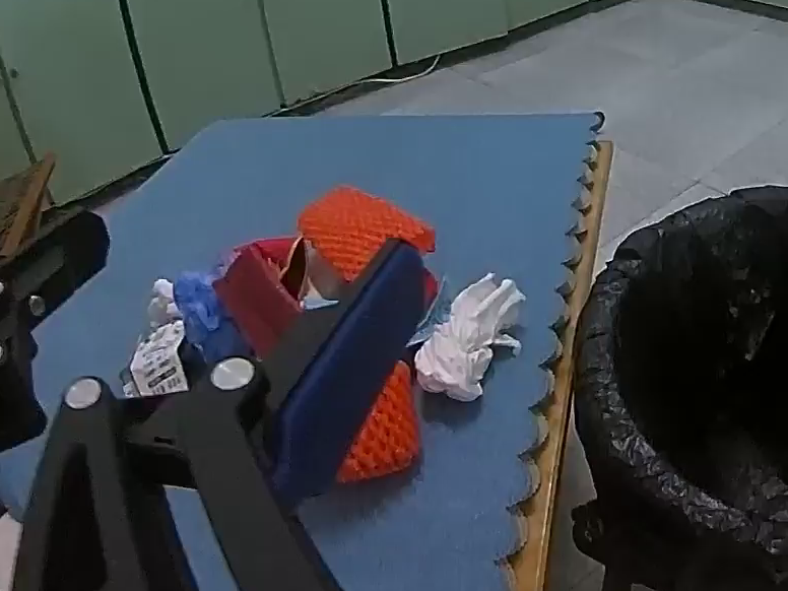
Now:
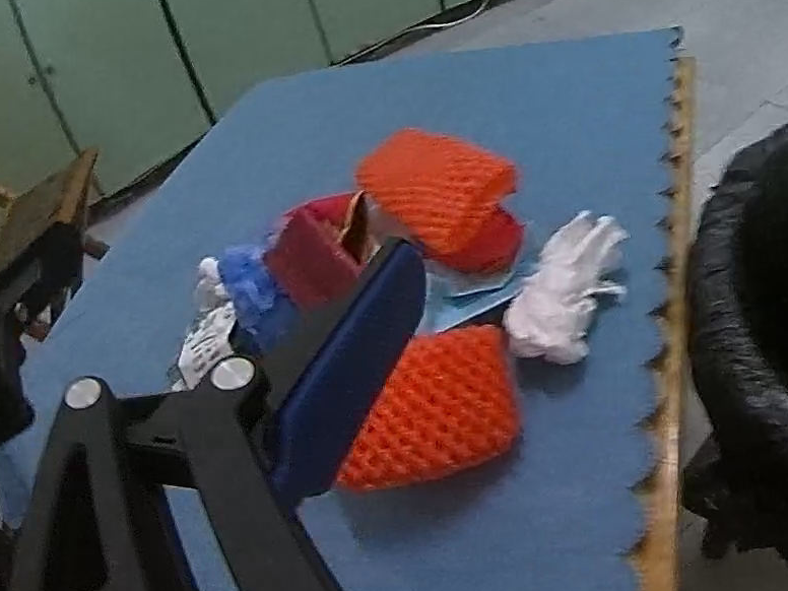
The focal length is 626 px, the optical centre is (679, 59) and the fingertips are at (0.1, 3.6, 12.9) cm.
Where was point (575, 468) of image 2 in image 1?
[464, 487]
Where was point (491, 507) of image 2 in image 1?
[390, 513]
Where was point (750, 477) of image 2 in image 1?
[618, 514]
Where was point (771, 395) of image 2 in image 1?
[631, 441]
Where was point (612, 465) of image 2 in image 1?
[496, 488]
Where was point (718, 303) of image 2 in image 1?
[596, 361]
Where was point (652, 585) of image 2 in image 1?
[522, 590]
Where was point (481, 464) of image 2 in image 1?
[384, 476]
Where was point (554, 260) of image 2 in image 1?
[461, 312]
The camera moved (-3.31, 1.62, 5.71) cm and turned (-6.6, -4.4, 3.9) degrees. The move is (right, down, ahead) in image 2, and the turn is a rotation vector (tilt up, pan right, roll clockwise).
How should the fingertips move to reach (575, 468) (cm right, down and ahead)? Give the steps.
Same point in image 1: (464, 487)
Lens distortion: too large to triangulate
Depth by eye ≈ 25.7 cm
Right of the camera ≈ -5.1 cm
Down from the camera ≈ 20.1 cm
Offset = (right, down, depth) − fingertips = (-5.1, 20.1, 25.7) − (0.1, 3.6, 12.9) = (-5.2, 16.5, 12.8) cm
Between the fingers? no
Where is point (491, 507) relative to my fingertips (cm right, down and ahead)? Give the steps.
Same point in image 1: (390, 513)
Lens distortion: too large to triangulate
Depth by eye ≈ 23.6 cm
Right of the camera ≈ -9.1 cm
Down from the camera ≈ 21.7 cm
Offset = (right, down, depth) − fingertips = (-9.1, 21.7, 23.6) − (0.1, 3.6, 12.9) = (-9.2, 18.1, 10.7) cm
Between the fingers? no
